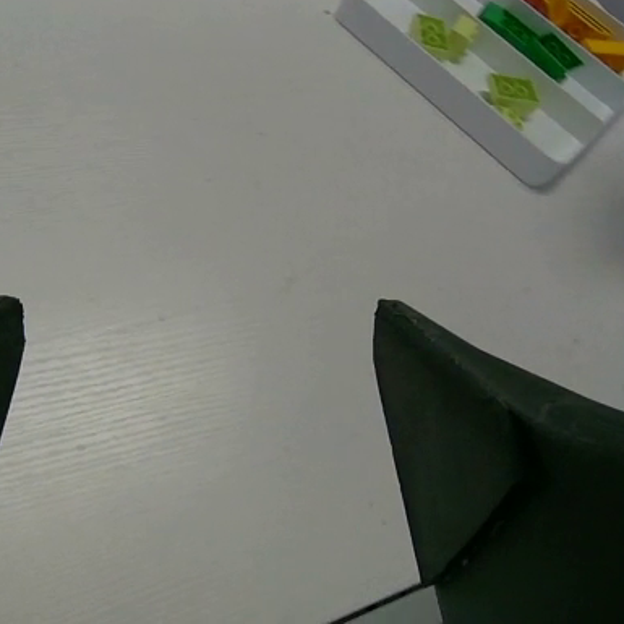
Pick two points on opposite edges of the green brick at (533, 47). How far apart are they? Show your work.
Real span ≈ 10.5 cm
Opposite edges: (484, 6), (565, 74)
Span in the image = √((565 - 484)² + (74 - 6)²) = 106 px
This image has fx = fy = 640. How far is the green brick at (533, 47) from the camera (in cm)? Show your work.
Distance from the camera = focal length · real span / span in the image = 640 · 10.5 / 106 = 63.4 cm
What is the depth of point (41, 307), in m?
0.412
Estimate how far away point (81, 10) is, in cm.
55.3
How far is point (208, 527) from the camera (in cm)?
36.9
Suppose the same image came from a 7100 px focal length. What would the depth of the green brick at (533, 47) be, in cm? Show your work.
Distance from the camera = focal length · real span / span in the image = 7100 · 10.5 / 106 = 703.3 cm
